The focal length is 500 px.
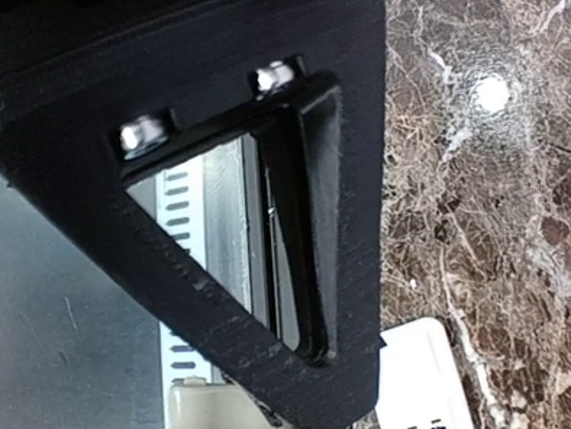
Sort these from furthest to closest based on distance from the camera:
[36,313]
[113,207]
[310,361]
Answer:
[36,313], [310,361], [113,207]

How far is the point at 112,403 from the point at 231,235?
0.151 metres

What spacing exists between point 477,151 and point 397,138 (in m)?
0.050

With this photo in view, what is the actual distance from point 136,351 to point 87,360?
0.154 ft

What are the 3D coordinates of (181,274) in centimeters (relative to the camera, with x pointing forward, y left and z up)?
(6.7, 1.4, -0.8)

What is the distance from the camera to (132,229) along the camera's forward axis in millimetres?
61

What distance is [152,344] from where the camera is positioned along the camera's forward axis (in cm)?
32.4

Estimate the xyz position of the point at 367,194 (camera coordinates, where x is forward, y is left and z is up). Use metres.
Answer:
(0.080, -0.013, 0.003)

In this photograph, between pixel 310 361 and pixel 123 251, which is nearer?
pixel 123 251

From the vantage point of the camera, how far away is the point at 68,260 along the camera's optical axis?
1.191ft

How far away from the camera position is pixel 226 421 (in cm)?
8.5

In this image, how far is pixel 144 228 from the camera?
62mm

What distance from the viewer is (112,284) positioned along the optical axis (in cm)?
34.4

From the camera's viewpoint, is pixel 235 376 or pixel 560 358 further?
pixel 560 358

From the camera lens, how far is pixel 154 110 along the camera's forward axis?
60 millimetres

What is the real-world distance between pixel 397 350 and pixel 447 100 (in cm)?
15.2

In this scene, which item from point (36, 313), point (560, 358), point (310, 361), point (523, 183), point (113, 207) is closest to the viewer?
point (113, 207)

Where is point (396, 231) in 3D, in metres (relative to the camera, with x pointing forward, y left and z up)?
(0.290, -0.066, -0.010)

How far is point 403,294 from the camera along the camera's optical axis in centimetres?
28.1

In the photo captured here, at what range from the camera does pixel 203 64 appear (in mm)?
61

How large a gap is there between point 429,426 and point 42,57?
0.833ft

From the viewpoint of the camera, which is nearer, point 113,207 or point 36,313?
point 113,207

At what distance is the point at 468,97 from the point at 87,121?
27.8 cm
